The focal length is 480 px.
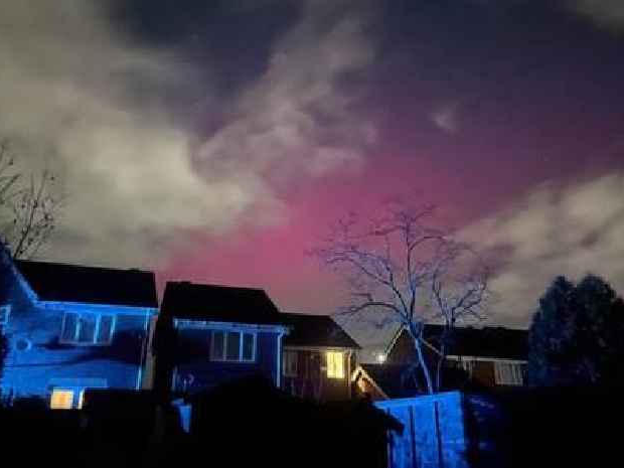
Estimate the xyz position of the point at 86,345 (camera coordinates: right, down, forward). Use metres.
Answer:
(-12.53, 6.20, 26.80)

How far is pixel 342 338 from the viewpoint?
38.0m

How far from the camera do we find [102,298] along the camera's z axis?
2830 centimetres

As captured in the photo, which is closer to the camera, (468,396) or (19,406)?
(468,396)

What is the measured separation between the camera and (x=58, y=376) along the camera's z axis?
25.6 metres

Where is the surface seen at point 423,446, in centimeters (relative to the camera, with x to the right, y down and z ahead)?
(356, 679, 1534)

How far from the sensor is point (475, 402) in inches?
558

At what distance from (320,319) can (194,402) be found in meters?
25.7

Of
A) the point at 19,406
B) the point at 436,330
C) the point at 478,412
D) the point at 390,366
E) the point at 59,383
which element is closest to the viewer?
the point at 478,412

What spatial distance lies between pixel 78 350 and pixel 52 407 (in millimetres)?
3011

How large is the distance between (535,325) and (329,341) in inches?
585

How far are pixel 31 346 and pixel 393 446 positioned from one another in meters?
20.0

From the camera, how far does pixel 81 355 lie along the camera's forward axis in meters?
26.5

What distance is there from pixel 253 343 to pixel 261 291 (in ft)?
22.5

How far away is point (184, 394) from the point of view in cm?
1759

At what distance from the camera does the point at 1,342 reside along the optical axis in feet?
55.3

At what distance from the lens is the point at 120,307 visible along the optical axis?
27.9 m

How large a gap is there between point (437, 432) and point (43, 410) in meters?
14.4

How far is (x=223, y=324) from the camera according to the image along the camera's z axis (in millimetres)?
30042

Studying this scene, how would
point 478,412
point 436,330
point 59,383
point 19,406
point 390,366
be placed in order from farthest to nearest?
point 436,330
point 390,366
point 59,383
point 19,406
point 478,412

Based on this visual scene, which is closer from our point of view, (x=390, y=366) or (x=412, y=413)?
(x=412, y=413)

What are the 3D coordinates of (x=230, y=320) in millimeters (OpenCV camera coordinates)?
(-5091, 5447, 30272)
